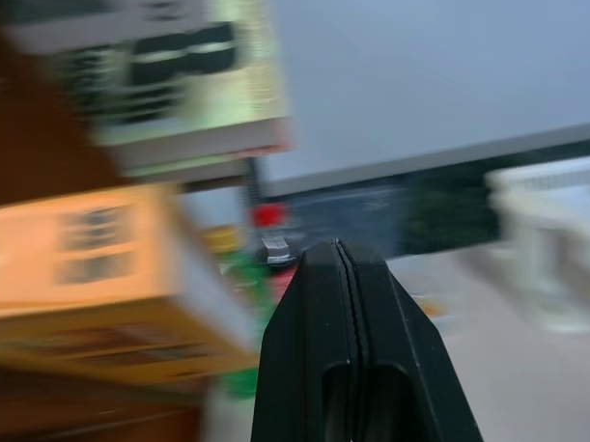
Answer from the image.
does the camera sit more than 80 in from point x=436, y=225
No

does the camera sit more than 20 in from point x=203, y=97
No

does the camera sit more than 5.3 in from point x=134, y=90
Yes

